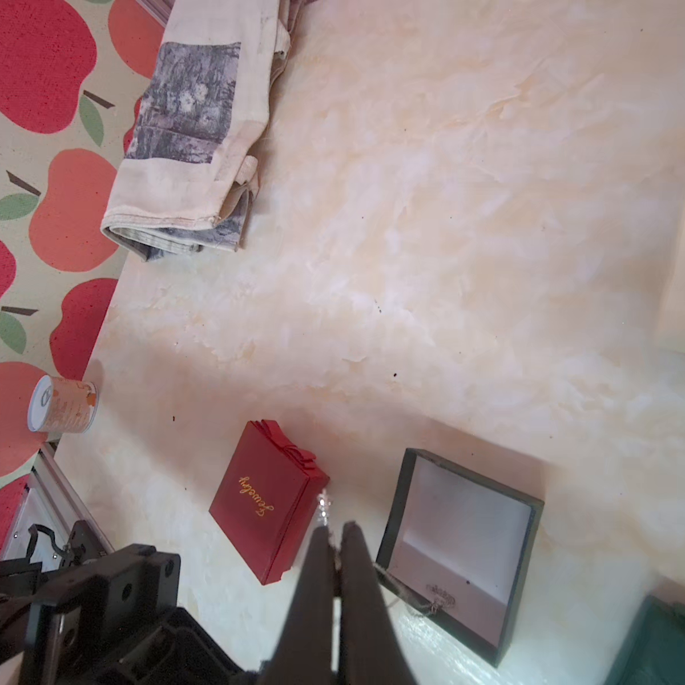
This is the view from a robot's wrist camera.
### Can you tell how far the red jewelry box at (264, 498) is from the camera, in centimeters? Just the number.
30.8

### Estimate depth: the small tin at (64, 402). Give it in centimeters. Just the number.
54.4

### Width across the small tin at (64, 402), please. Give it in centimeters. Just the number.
9.3

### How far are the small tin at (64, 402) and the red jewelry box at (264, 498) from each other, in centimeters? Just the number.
40.4

